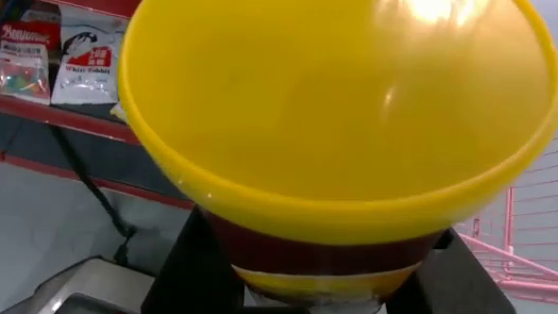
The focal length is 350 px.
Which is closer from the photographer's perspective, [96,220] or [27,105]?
[27,105]

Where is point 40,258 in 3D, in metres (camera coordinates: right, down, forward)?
(-0.756, 0.321, 1.101)

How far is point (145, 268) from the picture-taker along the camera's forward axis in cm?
110.0

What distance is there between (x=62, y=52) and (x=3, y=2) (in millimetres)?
199

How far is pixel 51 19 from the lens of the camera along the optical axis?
748mm

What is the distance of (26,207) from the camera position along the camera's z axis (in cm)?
113.6

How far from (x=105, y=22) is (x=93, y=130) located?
22.8 cm

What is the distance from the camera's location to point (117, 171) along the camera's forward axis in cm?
108.3

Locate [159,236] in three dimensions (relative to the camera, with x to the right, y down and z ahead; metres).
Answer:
(-0.387, 0.259, 1.129)

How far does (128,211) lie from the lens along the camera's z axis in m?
1.145

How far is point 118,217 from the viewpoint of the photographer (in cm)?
113.5

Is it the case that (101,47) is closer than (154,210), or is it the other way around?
(101,47)

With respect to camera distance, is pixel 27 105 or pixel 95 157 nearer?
pixel 27 105

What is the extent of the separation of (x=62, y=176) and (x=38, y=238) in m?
0.216

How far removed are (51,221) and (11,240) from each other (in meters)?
0.129

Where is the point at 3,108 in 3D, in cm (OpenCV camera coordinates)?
(-58.3, -10.4, 73.4)

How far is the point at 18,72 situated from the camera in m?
0.712

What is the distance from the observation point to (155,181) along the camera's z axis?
1081mm

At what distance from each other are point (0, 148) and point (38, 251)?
0.347 metres

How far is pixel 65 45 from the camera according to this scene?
2.343 ft

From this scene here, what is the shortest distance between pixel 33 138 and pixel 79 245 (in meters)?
0.368
